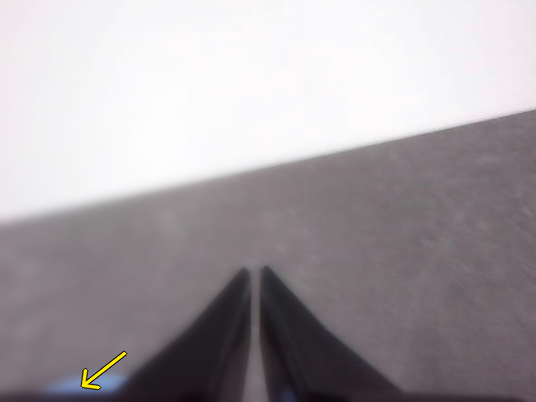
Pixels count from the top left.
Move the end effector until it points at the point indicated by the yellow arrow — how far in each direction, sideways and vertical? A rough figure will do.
Go 14 centimetres left and 21 centimetres down.
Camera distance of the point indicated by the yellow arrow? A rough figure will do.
Roughly 35 centimetres.
